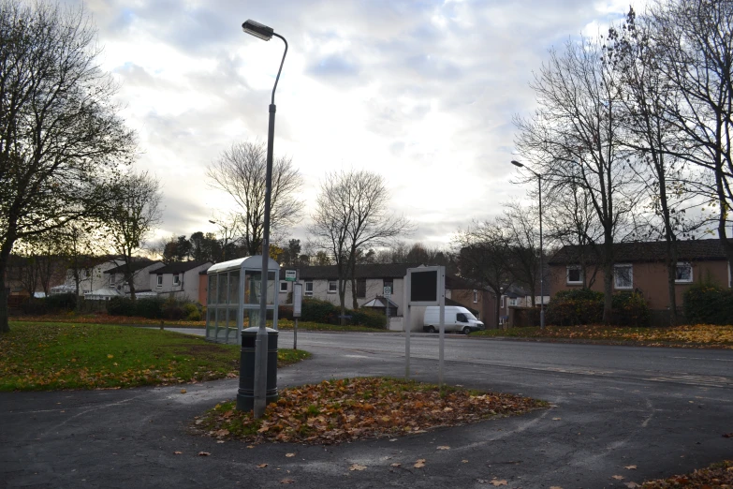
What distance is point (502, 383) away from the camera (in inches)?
480

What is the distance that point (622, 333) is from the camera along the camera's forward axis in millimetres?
27797

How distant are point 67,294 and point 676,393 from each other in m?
52.9

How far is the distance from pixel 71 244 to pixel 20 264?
28.3 meters

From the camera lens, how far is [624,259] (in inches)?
1754

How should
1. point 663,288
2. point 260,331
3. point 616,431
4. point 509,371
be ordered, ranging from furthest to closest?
1. point 663,288
2. point 509,371
3. point 260,331
4. point 616,431

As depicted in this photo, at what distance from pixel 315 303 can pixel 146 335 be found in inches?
1142

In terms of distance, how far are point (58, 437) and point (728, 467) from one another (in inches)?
310

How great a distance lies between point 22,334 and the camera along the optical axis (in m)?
21.1

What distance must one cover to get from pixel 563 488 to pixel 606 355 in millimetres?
14275

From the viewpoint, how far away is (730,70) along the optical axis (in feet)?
77.7

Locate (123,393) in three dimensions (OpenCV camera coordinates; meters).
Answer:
(-4.70, 2.88, 11.80)

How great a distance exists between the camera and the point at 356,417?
866 centimetres

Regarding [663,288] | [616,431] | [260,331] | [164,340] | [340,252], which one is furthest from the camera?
[340,252]

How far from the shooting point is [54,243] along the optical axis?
22.3m

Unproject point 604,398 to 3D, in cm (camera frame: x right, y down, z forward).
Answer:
(400, 259, 1027)

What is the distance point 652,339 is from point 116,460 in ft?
76.7

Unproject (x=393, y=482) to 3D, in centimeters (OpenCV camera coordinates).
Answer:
(26, 230, 589)

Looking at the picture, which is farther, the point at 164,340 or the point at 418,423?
the point at 164,340

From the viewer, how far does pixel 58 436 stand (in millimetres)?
8109

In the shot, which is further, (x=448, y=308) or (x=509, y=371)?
(x=448, y=308)

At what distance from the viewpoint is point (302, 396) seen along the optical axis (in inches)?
408

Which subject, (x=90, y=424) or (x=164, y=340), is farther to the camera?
(x=164, y=340)
